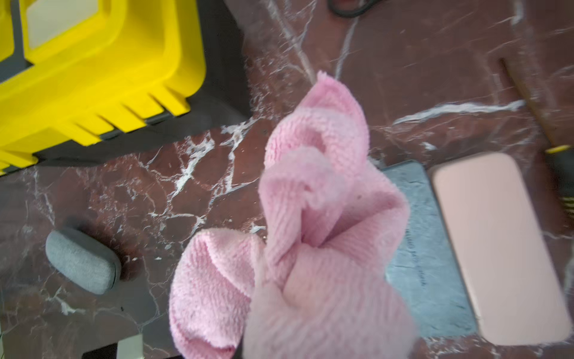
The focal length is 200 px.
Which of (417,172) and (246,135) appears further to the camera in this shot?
(246,135)

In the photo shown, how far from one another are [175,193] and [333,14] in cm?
33.1

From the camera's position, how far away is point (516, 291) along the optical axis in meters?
0.184

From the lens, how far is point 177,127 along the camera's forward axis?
0.860 feet

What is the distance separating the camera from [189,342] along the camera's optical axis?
0.327 feet

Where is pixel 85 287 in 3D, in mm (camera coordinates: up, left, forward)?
(-168, 321, 328)

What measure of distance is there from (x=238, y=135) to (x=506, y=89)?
1.028 feet

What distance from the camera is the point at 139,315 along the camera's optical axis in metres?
0.341

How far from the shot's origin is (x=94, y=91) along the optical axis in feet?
0.486

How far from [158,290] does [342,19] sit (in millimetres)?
464

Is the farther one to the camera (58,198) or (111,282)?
(58,198)

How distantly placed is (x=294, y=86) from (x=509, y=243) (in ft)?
0.898

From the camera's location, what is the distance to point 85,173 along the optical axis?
38.2cm

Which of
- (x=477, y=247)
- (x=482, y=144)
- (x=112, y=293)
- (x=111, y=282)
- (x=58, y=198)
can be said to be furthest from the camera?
(x=58, y=198)

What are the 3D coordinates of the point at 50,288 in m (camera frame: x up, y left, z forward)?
(-0.211, 0.467, 0.404)

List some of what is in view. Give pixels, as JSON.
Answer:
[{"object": "crumpled pink microfibre cloth", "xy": [310, 232]}]

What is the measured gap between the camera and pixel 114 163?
14.24 inches

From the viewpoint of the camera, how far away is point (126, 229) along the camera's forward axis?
35.2 cm
